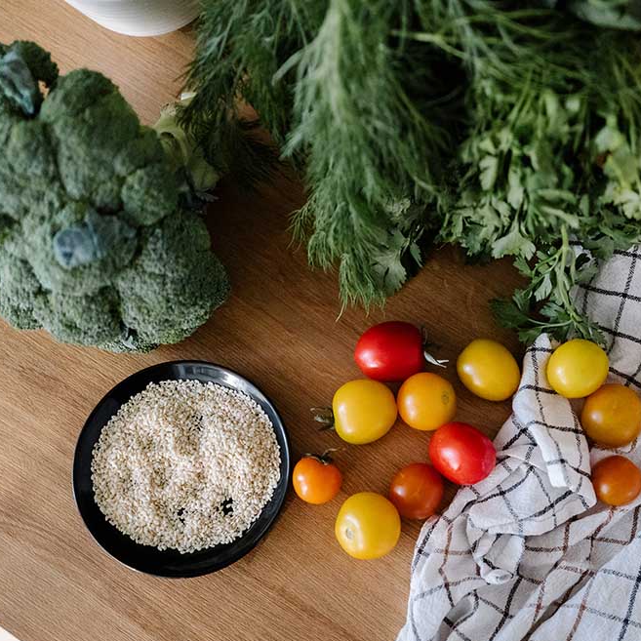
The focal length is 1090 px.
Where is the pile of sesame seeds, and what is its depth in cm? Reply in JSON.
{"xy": [185, 466], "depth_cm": 64.8}
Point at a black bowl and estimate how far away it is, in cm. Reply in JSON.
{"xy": [151, 552], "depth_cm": 64.5}
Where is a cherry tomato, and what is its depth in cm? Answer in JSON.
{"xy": [391, 351], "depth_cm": 64.3}
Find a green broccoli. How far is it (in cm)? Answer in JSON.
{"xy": [66, 205], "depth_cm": 56.9}
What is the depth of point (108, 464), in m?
0.65
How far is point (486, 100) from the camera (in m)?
0.51
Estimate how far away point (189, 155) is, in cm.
62.9
